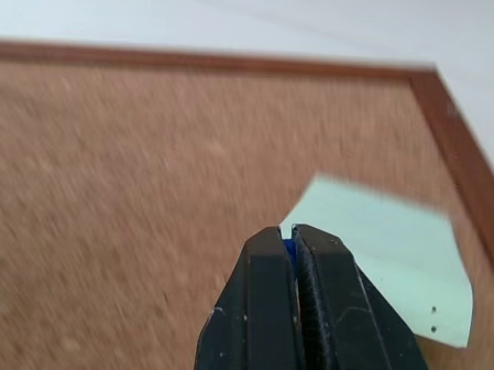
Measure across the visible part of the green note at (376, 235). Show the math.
Real size ≈ 6.8 cm
Opposite edges: (308, 185), (472, 305)
Size in the image = √((472 − 308)² + (305 − 185)²) = 203 px
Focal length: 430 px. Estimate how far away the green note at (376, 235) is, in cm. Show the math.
Depth = focal length × real size ÷ size in the image = 430 × 6.8 ÷ 203 = 14.4 cm
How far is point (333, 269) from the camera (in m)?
0.075
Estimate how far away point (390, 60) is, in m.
0.268
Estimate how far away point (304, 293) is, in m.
0.077
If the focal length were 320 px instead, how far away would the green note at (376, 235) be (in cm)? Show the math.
Depth = focal length × real size ÷ size in the image = 320 × 6.8 ÷ 203 = 10.7 cm
